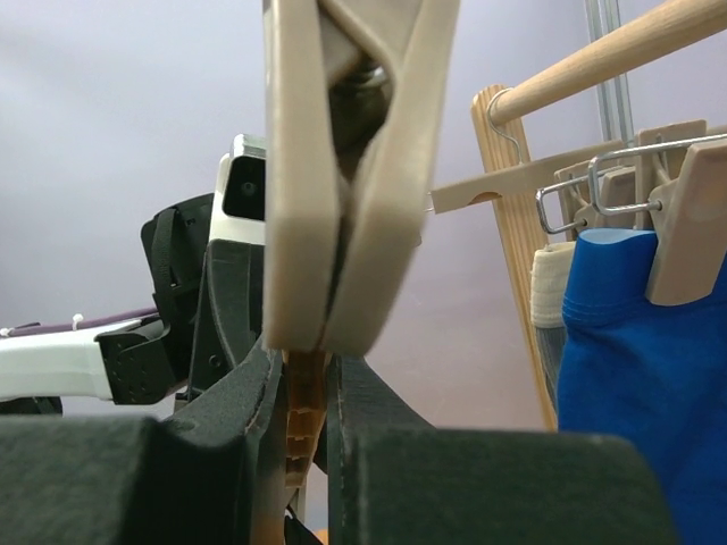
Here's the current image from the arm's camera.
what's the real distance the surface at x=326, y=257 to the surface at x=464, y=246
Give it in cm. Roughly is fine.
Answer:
72 centimeters
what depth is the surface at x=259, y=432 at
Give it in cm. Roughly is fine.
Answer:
8 centimeters
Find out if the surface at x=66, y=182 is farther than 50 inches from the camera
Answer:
No
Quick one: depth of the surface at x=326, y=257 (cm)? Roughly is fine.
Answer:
8 centimeters
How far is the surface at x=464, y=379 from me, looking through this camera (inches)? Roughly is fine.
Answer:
32 inches
